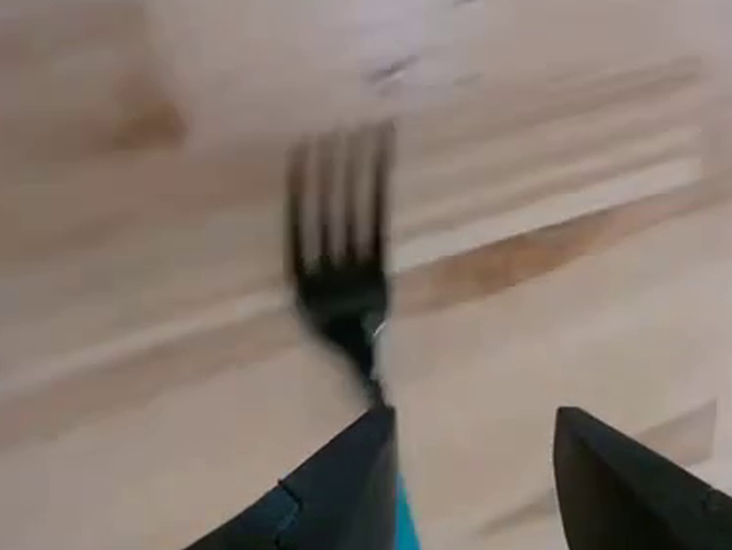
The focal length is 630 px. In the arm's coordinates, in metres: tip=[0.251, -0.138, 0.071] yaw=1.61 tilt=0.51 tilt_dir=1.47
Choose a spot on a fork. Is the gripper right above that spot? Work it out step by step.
Fork: at (345, 248)
Where the gripper would land: (329, 301)
Offset right in the picture ≈ 0.005 m
Offset up in the picture ≈ 0.015 m
Picture right, in the arm's axes = (cos(yaw), sin(yaw)) = (cos(1.61), sin(1.61)) = (-0.039, 0.999)
Picture up, in the arm's axes = (-sin(yaw), cos(yaw)) = (-0.999, -0.039)
Move = offset right × picture right + offset up × picture up = 0.005 × (-0.039, 0.999) + 0.015 × (-0.999, -0.039) = (-0.015, 0.004) m
Target = tip + move = (0.251, -0.138) + (-0.015, 0.004) = (0.236, -0.134) m
Length of the move = √((-0.015)² + 0.004²) = 0.016 m
Lined up (within 0.02 m)? 0.016 < 0.02, so yes
